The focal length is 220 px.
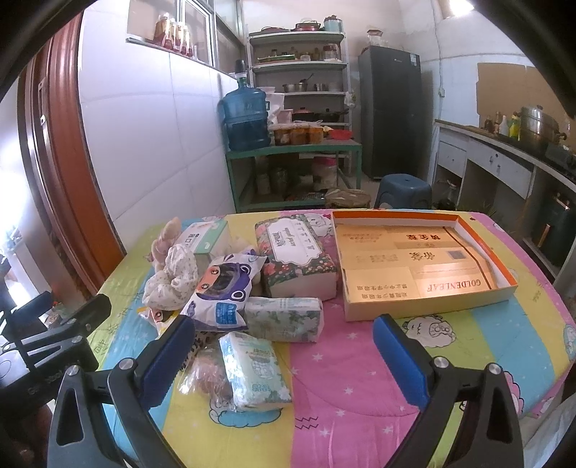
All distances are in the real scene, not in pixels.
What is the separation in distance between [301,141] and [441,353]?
126.8 centimetres

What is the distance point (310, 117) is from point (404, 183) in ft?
4.943

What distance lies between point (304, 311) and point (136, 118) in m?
0.650

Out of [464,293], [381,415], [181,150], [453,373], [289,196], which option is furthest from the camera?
[289,196]

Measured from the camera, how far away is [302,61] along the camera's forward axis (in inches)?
63.51

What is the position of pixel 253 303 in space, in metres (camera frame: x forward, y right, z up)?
(0.214, -0.032, -0.052)

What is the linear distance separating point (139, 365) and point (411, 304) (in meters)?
0.258

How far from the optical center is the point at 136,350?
0.225 meters

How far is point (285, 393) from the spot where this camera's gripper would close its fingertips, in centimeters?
9.6

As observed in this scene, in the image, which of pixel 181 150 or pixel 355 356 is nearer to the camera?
pixel 355 356

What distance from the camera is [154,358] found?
0.067 meters

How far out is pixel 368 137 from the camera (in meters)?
2.017

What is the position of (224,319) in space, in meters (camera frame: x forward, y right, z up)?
(0.191, -0.056, -0.062)

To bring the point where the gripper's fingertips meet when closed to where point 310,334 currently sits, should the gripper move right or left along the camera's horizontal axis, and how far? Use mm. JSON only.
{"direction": "right", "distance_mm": 26}

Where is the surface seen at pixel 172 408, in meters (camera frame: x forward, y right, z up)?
(0.167, -0.119, -0.166)

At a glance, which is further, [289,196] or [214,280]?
[289,196]

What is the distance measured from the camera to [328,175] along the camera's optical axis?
1.810m

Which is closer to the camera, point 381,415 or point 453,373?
point 453,373

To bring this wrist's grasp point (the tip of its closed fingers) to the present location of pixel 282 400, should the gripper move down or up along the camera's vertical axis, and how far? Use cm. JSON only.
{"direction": "down", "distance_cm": 9.2}

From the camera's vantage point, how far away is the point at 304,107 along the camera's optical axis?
2.066 meters

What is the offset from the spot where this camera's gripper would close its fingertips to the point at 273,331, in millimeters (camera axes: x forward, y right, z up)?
(91, -13, -47)

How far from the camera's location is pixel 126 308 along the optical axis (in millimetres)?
287

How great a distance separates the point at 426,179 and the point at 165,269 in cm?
271.5

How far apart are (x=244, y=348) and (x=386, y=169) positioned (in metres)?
2.425

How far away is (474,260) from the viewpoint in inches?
11.29

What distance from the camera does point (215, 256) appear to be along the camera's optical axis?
29.7 centimetres

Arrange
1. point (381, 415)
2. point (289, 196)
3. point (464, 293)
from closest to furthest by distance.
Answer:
point (381, 415) → point (464, 293) → point (289, 196)
